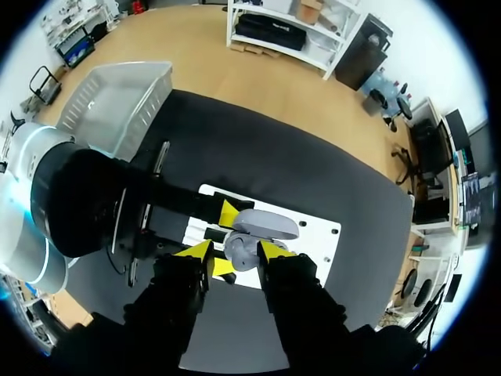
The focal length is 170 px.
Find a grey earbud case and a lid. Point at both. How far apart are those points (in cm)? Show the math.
Grey earbud case: pixel (243, 249), depth ≈ 11.2 cm
Lid: pixel (266, 225), depth ≈ 10.6 cm
Gap across the image ≈ 2.4 cm
Depth gap = 11.2 - 10.6 = 0.6 cm
Distance = √(gap across the image² + depth gap²) = √(2.4² + 0.6²) = 2.5 cm
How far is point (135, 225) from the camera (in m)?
0.113
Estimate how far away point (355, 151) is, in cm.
123.9
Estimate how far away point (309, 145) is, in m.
0.339
